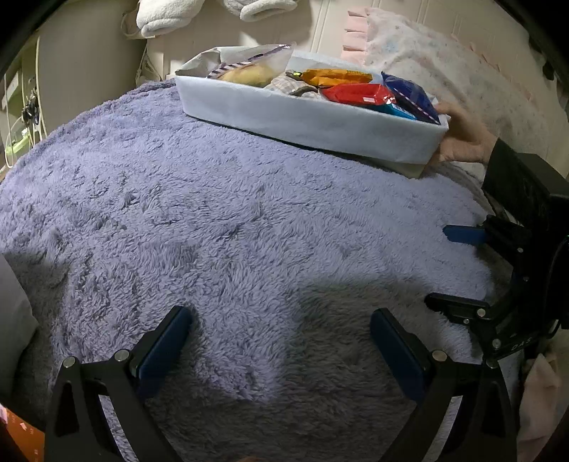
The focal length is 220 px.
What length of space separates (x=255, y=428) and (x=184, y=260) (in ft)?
0.320

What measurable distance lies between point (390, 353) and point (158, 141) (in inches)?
11.11

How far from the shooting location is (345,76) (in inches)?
7.15

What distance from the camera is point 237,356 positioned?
0.301 ft

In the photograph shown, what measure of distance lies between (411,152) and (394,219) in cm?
10.1

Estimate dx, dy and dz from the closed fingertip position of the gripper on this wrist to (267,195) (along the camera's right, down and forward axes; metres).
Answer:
(-0.011, -0.074, 0.035)

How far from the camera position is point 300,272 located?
0.126 m

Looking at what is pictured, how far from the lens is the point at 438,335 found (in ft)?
0.357

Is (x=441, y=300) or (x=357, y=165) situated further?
(x=357, y=165)

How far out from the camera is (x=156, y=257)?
0.116m

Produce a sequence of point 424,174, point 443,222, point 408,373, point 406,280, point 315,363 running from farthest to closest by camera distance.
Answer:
1. point 424,174
2. point 443,222
3. point 406,280
4. point 315,363
5. point 408,373

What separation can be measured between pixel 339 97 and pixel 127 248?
22.4 cm

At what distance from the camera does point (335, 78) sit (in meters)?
0.185

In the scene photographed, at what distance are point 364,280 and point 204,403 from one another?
113mm

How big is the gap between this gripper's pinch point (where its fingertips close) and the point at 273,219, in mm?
57

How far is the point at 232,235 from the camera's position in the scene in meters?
0.136

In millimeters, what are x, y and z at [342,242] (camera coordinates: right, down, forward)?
(41, -3, 147)

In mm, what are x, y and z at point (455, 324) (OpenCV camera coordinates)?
(127, 57, 115)

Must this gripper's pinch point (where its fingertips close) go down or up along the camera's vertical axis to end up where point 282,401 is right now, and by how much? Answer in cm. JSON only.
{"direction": "down", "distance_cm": 3.5}

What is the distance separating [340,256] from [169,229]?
0.374 ft

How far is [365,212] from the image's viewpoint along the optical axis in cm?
17.2

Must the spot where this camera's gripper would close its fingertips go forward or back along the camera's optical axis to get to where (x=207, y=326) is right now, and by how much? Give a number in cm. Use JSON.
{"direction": "back", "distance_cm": 3.2}

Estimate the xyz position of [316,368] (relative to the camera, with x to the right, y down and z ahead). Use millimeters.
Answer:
(16, 59, 93)

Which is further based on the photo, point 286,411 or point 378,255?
point 378,255

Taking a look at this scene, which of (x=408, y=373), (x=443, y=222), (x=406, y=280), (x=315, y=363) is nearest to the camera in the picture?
(x=408, y=373)

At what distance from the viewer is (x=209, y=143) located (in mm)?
207

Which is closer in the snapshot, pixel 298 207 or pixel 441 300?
pixel 441 300
